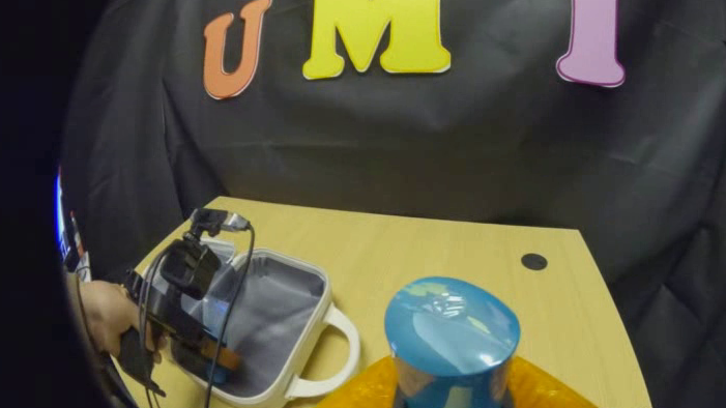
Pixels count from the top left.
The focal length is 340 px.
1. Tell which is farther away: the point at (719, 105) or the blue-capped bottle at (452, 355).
point at (719, 105)
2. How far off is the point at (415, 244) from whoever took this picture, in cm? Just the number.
69.0
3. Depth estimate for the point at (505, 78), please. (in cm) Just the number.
58.0
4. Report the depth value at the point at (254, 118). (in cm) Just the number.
83.6
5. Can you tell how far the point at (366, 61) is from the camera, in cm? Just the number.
66.6
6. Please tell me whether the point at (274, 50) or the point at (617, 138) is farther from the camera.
point at (274, 50)
